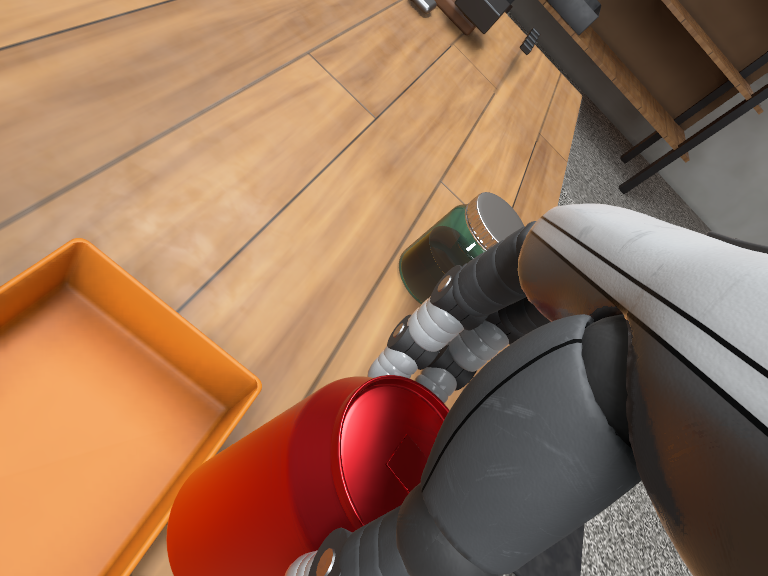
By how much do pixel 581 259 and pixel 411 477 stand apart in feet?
0.284

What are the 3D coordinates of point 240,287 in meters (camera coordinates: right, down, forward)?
(-0.130, 0.000, 0.476)

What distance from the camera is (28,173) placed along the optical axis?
41.0 cm

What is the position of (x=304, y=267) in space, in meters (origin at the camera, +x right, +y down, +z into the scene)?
(-0.081, -0.021, 0.534)

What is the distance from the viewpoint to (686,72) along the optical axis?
3931 mm

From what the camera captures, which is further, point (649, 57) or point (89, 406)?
point (649, 57)

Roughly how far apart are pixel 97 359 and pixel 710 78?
4687 millimetres

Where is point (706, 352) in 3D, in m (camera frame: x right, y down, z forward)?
(0.039, 0.008, 0.063)

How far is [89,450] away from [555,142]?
108.6cm

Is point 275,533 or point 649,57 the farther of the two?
point 649,57

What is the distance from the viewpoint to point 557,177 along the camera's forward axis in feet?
3.498

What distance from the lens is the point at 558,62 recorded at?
4723 mm

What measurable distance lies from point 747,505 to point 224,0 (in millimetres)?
776

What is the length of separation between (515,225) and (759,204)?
17.873ft

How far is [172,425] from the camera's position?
379 mm

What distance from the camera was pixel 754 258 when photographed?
0.238 feet

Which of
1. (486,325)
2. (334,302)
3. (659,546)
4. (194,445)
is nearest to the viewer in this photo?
(486,325)

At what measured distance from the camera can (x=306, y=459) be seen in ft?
0.476

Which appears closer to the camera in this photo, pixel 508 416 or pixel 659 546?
pixel 508 416

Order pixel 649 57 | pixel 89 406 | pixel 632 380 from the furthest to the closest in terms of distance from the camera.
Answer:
pixel 649 57 → pixel 89 406 → pixel 632 380

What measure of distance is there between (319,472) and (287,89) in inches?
24.12

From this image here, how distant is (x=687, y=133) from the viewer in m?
4.695

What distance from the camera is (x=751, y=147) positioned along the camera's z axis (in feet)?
15.039
